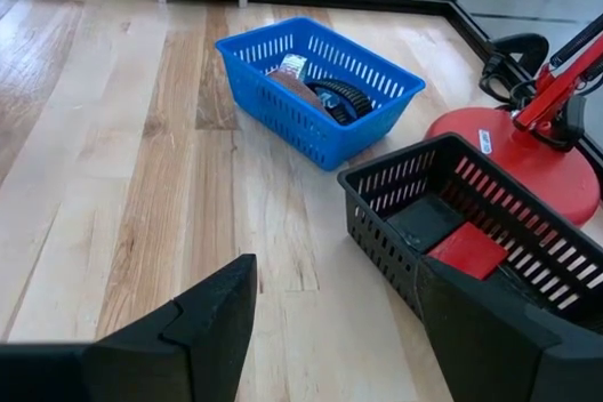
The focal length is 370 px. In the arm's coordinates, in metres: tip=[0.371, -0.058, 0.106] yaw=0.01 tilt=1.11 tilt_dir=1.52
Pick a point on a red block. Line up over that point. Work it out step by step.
Red block: at (467, 251)
Going straight down, the gripper lands at: (296, 395)
Error right in the image ~ 0.113 m
Error up in the image ~ 0.088 m
Image right, in the arm's axes = (cos(yaw), sin(yaw)) = (cos(0.01), sin(0.01)) = (1.000, 0.010)
Image up, in the arm's axes = (-sin(yaw), cos(yaw)) = (-0.010, 1.000)
Move = error right * image right + error up * image up = 0.113 * (1.000, 0.010) + 0.088 * (-0.010, 1.000) = (0.112, 0.089) m
Goal = tip + move = (0.371, -0.058) + (0.112, 0.089) = (0.483, 0.031) m
Distance to move = sqrt(0.112**2 + 0.089**2) = 0.143 m
Lined up to begin with (within 0.02 m)? 0.143 >= 0.02, so no
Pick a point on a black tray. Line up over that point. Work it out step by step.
Black tray: at (507, 247)
Going straight down, the gripper lands at: (296, 395)
Error right in the image ~ 0.146 m
Error up in the image ~ 0.097 m
Image right, in the arm's axes = (cos(yaw), sin(yaw)) = (cos(0.01), sin(0.01)) = (1.000, 0.010)
Image up, in the arm's axes = (-sin(yaw), cos(yaw)) = (-0.010, 1.000)
Move = error right * image right + error up * image up = 0.146 * (1.000, 0.010) + 0.097 * (-0.010, 1.000) = (0.145, 0.098) m
Goal = tip + move = (0.371, -0.058) + (0.145, 0.098) = (0.516, 0.040) m
Distance to move = sqrt(0.145**2 + 0.098**2) = 0.175 m
Lined up to begin with (within 0.02 m)? 0.175 >= 0.02, so no
